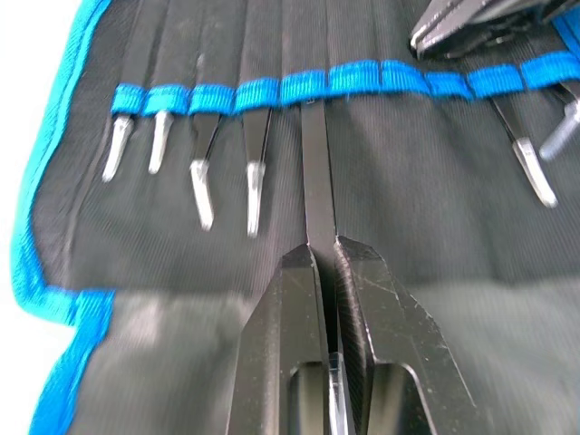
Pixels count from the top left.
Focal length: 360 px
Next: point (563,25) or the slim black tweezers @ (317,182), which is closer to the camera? The slim black tweezers @ (317,182)
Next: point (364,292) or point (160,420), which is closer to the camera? Point (364,292)
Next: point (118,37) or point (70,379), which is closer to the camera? Point (70,379)
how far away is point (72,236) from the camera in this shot 11.9 cm
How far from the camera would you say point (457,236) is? 10.9 cm
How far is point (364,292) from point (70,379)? 8.9 cm
